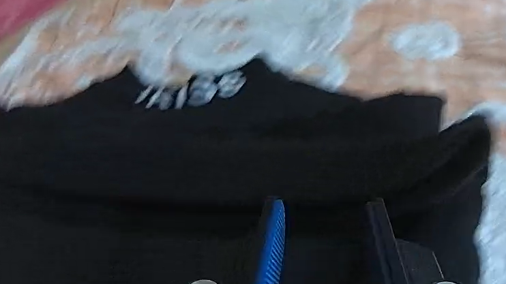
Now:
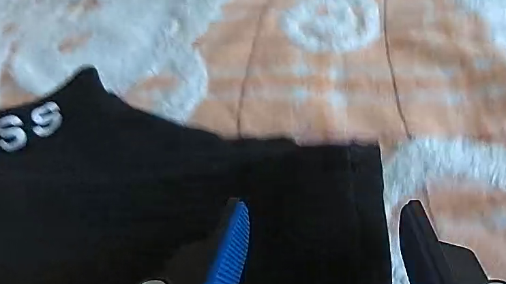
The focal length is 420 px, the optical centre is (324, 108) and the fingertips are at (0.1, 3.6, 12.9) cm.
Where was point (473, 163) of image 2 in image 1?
out of view
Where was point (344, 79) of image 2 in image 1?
[436, 73]
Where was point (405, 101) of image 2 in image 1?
[476, 85]
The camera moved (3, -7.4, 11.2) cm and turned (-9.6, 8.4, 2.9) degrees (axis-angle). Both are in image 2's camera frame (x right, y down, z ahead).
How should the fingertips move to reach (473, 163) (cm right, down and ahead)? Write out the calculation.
Same point in image 1: out of view, so can't triangulate
Estimated depth ≈ 18.0 cm
Right of the camera ≈ 6.8 cm
Down from the camera ≈ 2.5 cm
Offset = (right, down, depth) - fingertips = (6.8, 2.5, 18.0) - (0.1, 3.6, 12.9) = (6.7, -1.1, 5.1) cm
Between the fingers? no
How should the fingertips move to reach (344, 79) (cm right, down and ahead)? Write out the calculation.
Same point in image 1: (436, 73)
Lens distortion: small
Corrected for the turn = (436, 73) rotated by (9.6, -8.4, -2.9) degrees = (371, -2)
Disparity in y = -2 - 79 = -81 px
Pixels from centre = -2 - 108 = -110 px
Depth = (focal length * move down - pixels from centre * move ahead) / disparity = (420 * (-7.4) - (-110) * 11.2) / (-81) = (-3108 - (-1232)) / (-81) = -1876 / (-81) = 23.2 cm
Right of the camera = (x - centre x) * depth / focal length = (344 - 324) * 23.2 / 420 = 1.1 cm
Down from the camera = (y - centre y) * depth / focal length = (79 - 108) * 23.2 / 420 = -1.6 cm
Offset = (right, down, depth) - fingertips = (1.1, -1.6, 23.2) - (0.1, 3.6, 12.9) = (1.0, -5.2, 10.3) cm
Between the fingers? no
